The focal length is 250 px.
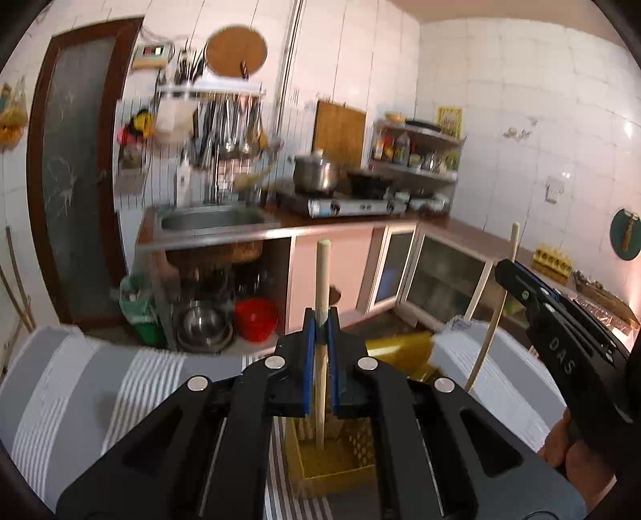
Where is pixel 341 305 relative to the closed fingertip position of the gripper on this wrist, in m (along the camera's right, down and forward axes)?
(0.128, 0.271, 1.363)

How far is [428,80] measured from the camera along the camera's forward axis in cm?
171.2

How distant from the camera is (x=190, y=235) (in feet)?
2.581

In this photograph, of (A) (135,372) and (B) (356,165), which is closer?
(A) (135,372)

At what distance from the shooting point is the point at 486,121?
1398mm

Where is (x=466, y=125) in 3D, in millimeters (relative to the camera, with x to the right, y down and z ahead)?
(1194, -1056, 1554)

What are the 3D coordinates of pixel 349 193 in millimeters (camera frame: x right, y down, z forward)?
(183, -391, 1533)

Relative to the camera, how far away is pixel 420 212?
1.764m

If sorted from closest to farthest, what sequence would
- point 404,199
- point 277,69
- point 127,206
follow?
point 127,206 < point 277,69 < point 404,199

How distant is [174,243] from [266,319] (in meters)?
0.661

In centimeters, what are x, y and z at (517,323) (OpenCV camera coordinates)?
(111.5, 39.0, 103.1)

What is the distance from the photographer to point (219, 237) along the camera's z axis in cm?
81.2

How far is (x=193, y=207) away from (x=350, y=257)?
2.893ft

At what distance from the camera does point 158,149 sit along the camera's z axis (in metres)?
0.999

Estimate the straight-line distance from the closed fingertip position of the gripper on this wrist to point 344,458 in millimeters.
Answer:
212

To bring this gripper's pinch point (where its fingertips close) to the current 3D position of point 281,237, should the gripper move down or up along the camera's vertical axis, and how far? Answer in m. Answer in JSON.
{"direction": "up", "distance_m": 0.112}

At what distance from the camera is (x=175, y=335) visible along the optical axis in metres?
0.947

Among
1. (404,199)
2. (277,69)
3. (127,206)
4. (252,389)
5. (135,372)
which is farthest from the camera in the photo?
(404,199)

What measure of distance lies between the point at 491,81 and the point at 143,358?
2.445 meters

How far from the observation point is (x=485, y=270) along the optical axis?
3.818ft

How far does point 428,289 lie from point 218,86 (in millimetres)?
1765

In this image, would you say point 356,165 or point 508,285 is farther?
point 356,165

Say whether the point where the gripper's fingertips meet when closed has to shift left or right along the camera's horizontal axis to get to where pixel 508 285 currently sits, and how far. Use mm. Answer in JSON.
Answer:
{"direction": "right", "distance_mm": 122}

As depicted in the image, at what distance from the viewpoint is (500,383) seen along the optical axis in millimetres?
304

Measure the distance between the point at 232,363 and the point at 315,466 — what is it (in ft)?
0.631

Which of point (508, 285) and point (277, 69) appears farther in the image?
point (277, 69)

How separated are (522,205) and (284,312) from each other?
1.762 meters
